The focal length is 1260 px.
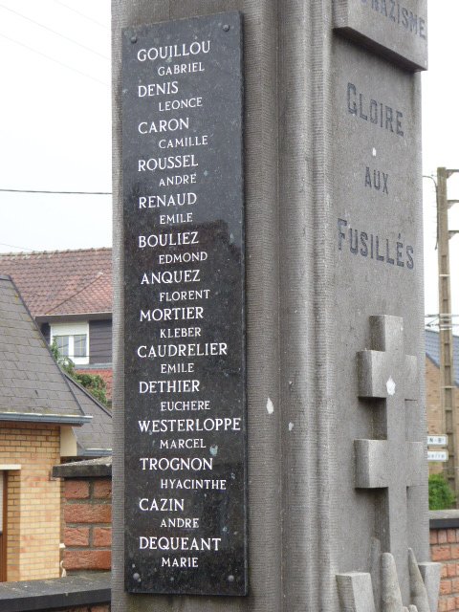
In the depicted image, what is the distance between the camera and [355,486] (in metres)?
4.78

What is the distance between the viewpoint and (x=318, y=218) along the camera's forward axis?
470 cm

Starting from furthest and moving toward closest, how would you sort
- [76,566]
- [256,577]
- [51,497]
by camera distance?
[51,497] > [76,566] > [256,577]

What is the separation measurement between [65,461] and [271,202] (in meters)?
14.6

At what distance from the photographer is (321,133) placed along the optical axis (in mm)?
4727

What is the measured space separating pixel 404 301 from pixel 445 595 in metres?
1.98

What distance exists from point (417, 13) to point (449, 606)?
305cm

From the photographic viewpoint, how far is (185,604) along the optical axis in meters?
4.59

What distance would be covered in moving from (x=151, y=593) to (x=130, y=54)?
6.74ft

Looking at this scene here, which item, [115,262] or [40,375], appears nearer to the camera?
[115,262]

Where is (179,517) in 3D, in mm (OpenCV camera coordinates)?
(-183, 770, 4594)

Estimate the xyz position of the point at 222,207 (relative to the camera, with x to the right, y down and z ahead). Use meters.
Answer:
(-0.03, -0.36, 4.67)

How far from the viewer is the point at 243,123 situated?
15.4ft

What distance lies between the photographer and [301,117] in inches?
185

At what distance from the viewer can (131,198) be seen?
4863 millimetres

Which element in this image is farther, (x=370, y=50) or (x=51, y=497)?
(x=51, y=497)

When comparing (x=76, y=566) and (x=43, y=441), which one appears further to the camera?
(x=43, y=441)

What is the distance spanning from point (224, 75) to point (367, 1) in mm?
774

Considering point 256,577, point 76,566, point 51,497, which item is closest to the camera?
point 256,577

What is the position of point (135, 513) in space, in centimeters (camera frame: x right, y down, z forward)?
(-35, 77, 468)

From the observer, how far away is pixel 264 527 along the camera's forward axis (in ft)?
14.7

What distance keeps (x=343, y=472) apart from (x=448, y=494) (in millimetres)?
30362

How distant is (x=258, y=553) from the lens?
4.49 meters
